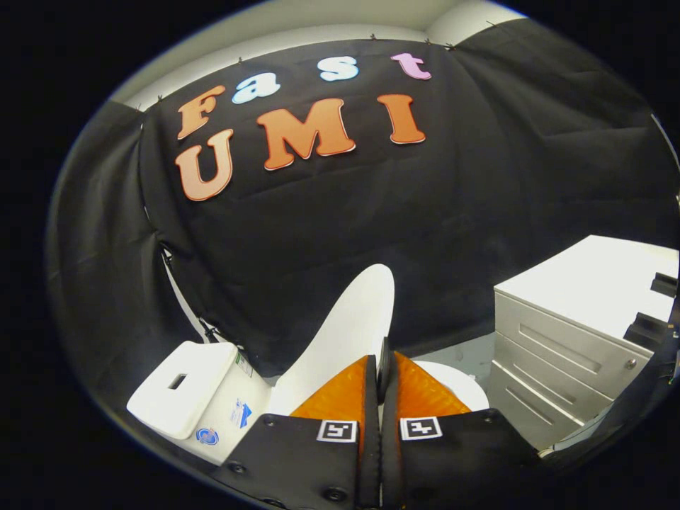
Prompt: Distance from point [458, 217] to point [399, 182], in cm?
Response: 37.3

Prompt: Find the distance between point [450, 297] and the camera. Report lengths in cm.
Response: 119.0

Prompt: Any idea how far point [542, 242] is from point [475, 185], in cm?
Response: 69.8

